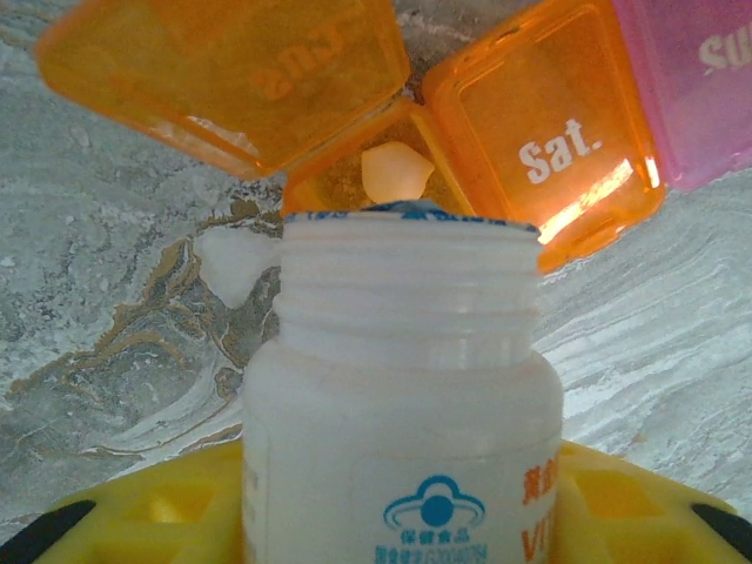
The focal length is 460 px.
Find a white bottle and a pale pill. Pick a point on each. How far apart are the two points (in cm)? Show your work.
White bottle: at (400, 353), depth ≈ 5.4 cm
Pale pill: at (394, 173), depth ≈ 7.6 cm
Gap across the image ≈ 2.6 cm
Depth gap = 7.6 - 5.4 = 2.2 cm
Straight-line distance = sqrt(gap across the image^2 + depth gap^2) = sqrt(2.6^2 + 2.2^2) = 3.4 cm
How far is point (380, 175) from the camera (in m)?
0.08
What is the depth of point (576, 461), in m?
0.07
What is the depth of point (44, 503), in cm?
12.9
